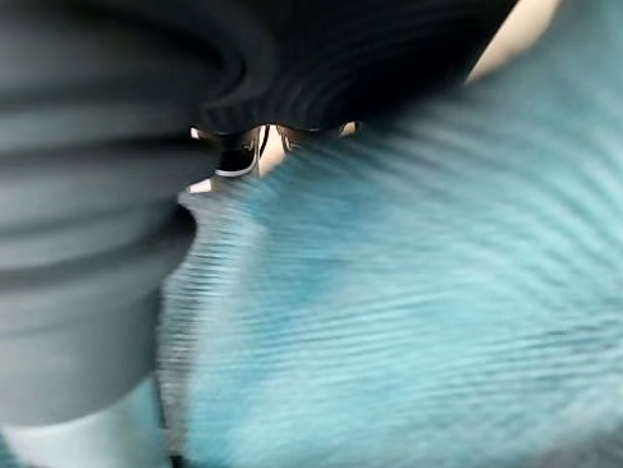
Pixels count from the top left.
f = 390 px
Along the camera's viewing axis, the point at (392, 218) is 0.09 metres out.
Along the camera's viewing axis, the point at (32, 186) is 0.04 metres out.
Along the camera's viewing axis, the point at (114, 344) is 0.06 metres out.
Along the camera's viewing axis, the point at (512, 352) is 0.07 metres out.
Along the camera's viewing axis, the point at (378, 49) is 0.09 metres out.
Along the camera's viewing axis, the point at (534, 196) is 0.08 metres out.
